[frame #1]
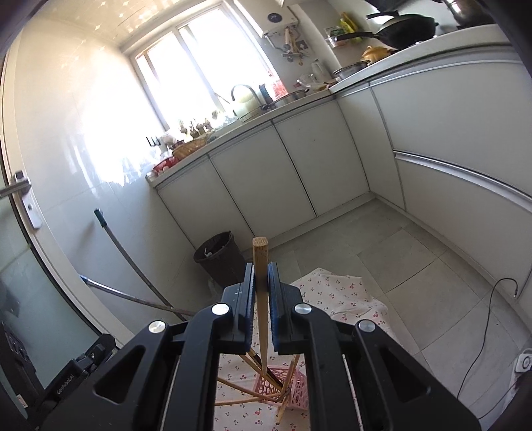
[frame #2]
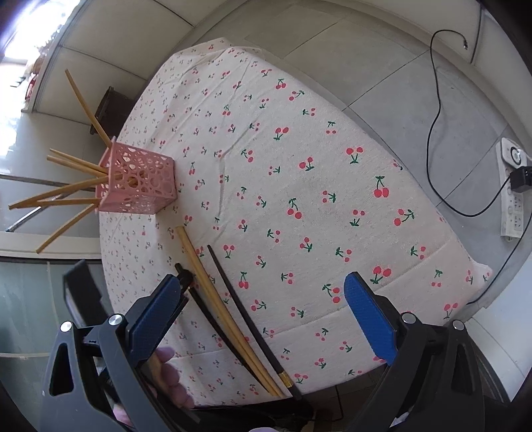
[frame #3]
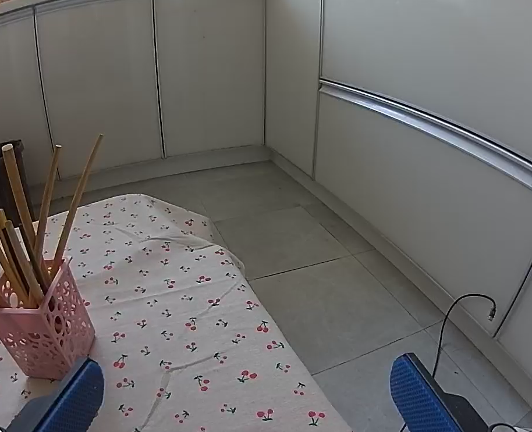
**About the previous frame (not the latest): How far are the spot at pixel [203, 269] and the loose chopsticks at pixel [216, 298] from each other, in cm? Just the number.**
3.8

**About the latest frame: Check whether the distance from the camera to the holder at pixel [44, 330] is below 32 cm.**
yes

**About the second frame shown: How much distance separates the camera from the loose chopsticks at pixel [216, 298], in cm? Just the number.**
20.9

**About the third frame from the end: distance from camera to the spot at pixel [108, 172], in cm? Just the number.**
78.0

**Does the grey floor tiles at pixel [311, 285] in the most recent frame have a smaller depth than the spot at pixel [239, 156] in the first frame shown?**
yes

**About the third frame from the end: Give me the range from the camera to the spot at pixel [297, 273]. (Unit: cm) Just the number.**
104.5

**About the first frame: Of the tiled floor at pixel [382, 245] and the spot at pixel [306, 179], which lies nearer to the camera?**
tiled floor at pixel [382, 245]

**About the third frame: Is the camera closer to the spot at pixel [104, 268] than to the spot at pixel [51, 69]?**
yes

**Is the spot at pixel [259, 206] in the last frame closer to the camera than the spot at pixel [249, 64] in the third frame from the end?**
yes

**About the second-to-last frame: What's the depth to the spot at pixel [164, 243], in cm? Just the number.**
27.2

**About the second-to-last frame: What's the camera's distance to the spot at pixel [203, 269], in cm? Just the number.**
22.4

